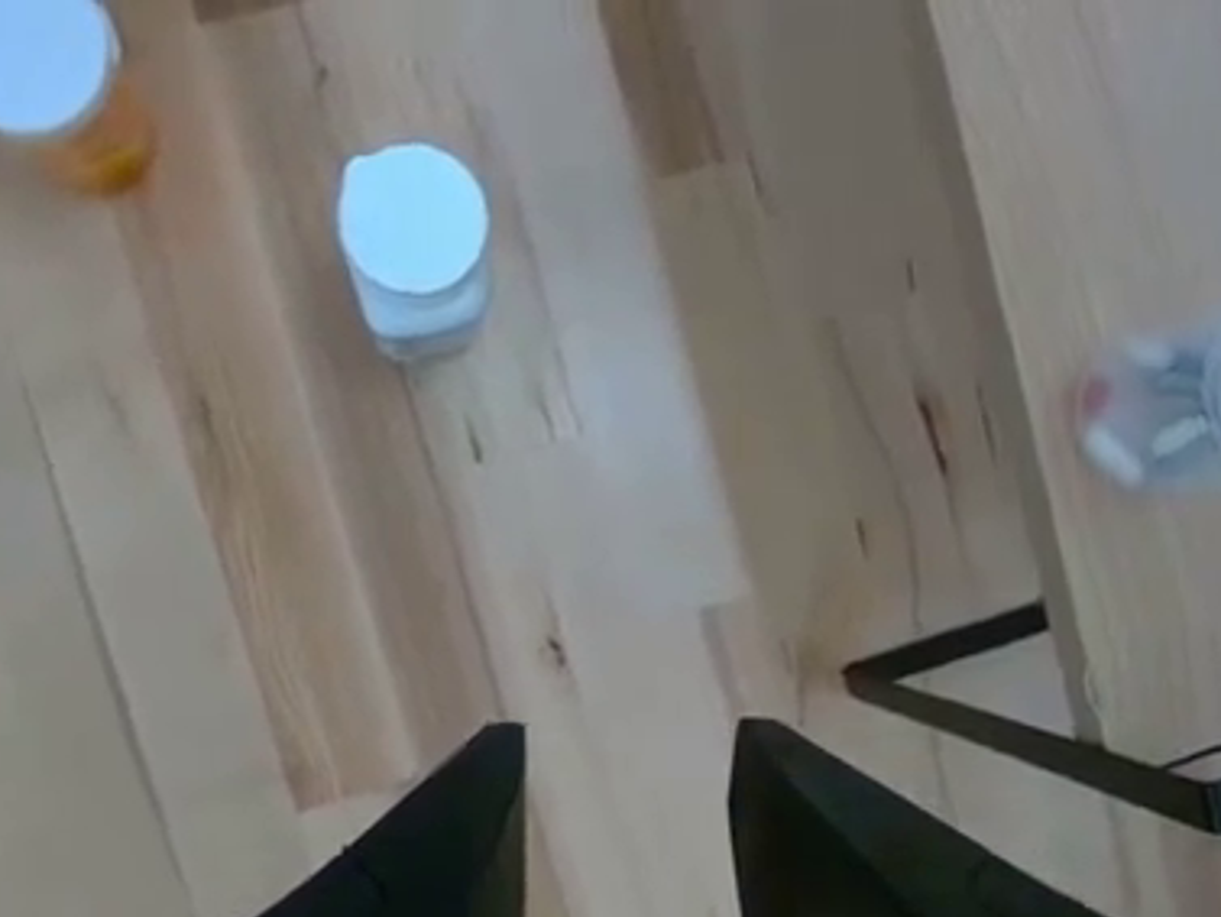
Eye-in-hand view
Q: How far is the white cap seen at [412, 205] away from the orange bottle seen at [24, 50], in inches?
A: ~4.4 in
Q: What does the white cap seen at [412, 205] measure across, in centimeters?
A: About 3.8 cm across.
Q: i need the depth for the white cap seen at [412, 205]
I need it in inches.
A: 10.7 in from the camera.
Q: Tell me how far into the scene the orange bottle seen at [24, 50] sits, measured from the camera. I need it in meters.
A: It's roughly 0.275 m from the lens.
